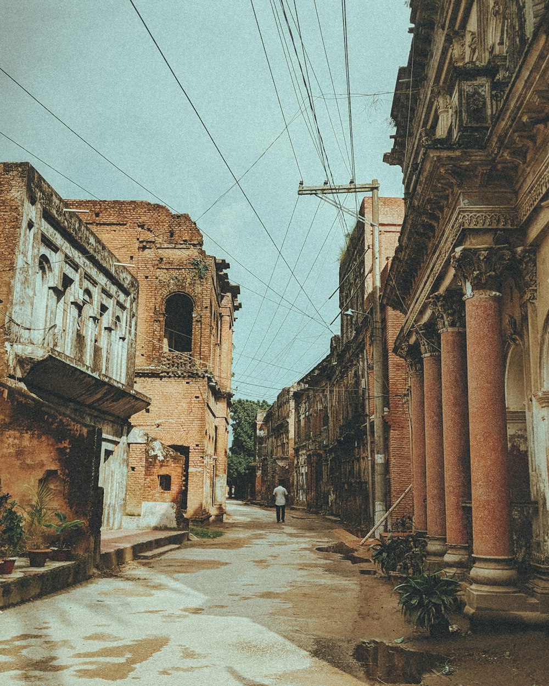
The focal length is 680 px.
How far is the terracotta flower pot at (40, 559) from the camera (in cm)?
1008.6
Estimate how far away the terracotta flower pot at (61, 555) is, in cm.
1105.5
